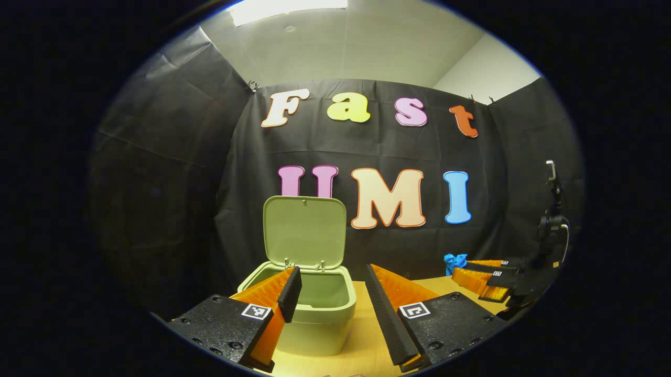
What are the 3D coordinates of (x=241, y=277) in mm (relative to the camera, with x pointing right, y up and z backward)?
(-565, -584, -771)

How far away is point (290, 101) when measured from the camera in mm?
814

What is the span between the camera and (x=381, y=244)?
2.295 ft

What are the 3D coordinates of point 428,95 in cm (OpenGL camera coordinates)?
(57.2, 68.2, -74.5)

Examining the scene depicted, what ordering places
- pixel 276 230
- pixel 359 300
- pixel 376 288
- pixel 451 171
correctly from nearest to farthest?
pixel 376 288, pixel 276 230, pixel 359 300, pixel 451 171

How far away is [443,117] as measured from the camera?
0.72 metres

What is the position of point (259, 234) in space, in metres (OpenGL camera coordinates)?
(-0.392, -0.249, -0.780)

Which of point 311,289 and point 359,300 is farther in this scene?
point 359,300

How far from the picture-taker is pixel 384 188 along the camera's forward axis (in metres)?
0.71

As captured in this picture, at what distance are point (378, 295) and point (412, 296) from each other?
0.076 feet

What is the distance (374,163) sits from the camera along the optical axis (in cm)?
73.7

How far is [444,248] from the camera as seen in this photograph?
0.67 metres

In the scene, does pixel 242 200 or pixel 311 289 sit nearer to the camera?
pixel 311 289

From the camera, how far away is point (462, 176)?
0.66 m

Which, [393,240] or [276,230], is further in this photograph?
[393,240]

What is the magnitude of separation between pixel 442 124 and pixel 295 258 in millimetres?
974

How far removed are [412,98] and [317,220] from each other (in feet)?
3.08

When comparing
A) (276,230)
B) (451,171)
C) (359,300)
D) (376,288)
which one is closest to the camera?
(376,288)

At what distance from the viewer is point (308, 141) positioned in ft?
2.55

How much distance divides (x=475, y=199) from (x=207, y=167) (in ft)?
4.50

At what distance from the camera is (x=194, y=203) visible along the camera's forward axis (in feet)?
1.87

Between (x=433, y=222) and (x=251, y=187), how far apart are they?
3.030 ft

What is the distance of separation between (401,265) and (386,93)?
104.4cm
